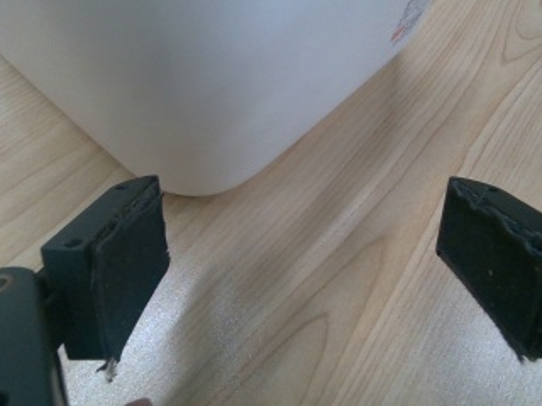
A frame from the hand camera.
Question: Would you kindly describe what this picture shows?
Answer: Two dark gripper fingers are held open over a wood-grain surface, with part of a smooth white object with a rounded corner at the top.

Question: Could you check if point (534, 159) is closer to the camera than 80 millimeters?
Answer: nope

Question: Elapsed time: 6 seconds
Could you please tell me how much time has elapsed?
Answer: 6 seconds

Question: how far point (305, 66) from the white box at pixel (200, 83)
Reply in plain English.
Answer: The distance is about 40 millimeters.

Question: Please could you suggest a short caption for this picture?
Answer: Gripper approaching a white container

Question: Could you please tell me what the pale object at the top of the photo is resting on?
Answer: It is resting on a light surface with a wood-grain pattern.

